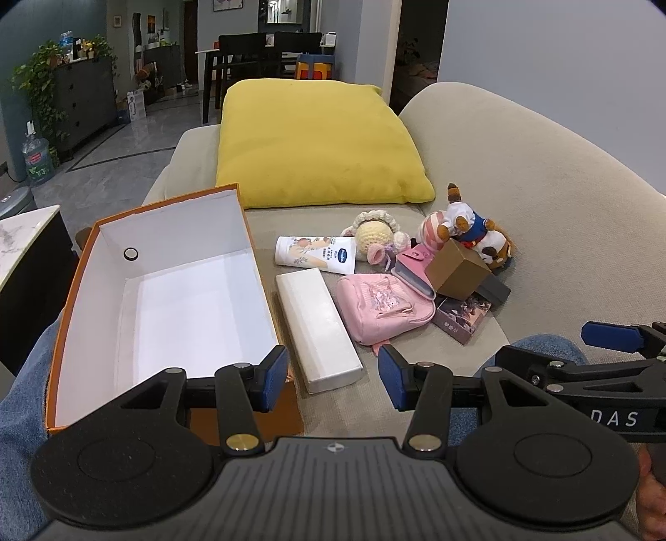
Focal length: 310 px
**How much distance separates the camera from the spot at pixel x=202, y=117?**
~2.454 m

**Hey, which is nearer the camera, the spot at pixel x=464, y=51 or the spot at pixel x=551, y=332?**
The spot at pixel x=551, y=332

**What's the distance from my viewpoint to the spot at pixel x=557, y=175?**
~0.276 m

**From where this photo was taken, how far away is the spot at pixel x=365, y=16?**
~1.419 m

